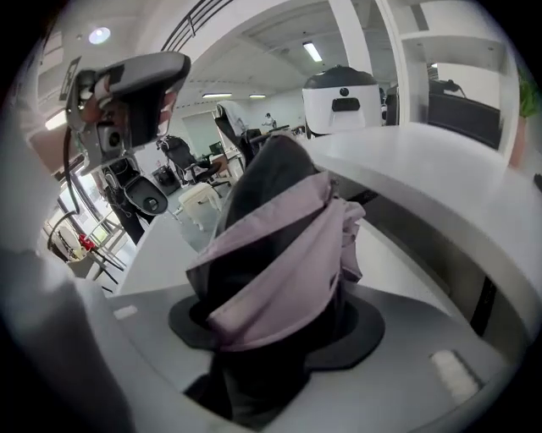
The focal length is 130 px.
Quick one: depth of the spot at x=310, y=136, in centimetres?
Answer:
Depth: 86.1 cm.
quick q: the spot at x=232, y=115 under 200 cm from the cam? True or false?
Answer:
true
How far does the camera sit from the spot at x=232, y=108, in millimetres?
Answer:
Looks like 966 mm.
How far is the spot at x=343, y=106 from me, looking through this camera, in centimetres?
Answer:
Roughly 57.5 cm from the viewpoint.
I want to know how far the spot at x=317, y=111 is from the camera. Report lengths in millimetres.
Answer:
The depth is 679 mm.
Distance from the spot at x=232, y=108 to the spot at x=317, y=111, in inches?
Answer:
31.2 in
